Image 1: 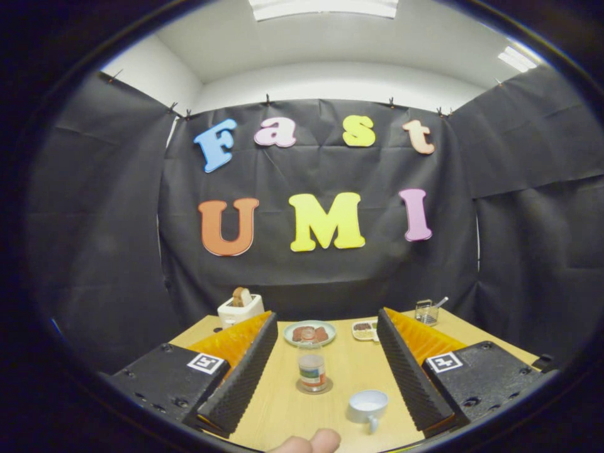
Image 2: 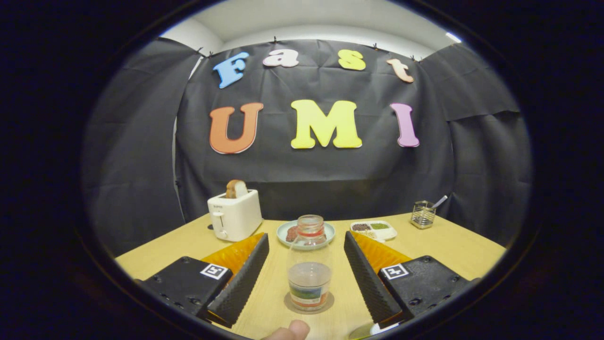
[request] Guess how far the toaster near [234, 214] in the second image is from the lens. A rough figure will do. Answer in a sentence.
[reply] The z-distance from the camera to the toaster near [234, 214] in the second image is 16 inches.
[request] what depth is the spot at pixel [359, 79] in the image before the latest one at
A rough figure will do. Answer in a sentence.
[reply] The spot at pixel [359, 79] in the image before the latest one sits 43 inches from the camera.
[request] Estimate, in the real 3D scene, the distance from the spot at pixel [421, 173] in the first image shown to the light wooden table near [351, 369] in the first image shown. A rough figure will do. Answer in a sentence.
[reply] The straight-line distance between the spot at pixel [421, 173] in the first image shown and the light wooden table near [351, 369] in the first image shown is 41 inches.
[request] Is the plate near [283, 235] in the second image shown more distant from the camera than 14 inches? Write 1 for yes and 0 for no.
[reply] 1
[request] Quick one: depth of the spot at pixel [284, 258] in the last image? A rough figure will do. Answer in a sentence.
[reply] The spot at pixel [284, 258] in the last image appears at a camera distance of 14 inches.
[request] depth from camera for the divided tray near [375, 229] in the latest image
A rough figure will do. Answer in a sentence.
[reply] The range from the camera to the divided tray near [375, 229] in the latest image is 19 inches.
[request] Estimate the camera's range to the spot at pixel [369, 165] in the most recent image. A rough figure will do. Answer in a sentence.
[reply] Relative to the camera, the spot at pixel [369, 165] in the most recent image sits at a depth of 27 inches.
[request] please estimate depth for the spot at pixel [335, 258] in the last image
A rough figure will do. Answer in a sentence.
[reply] The camera sees the spot at pixel [335, 258] in the last image at a depth of 14 inches.
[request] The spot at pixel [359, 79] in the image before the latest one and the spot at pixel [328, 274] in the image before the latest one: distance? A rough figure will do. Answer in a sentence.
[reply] A straight line from the spot at pixel [359, 79] in the image before the latest one to the spot at pixel [328, 274] in the image before the latest one would be 62 inches long.
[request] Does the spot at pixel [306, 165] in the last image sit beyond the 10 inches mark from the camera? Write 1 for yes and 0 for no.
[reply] 1
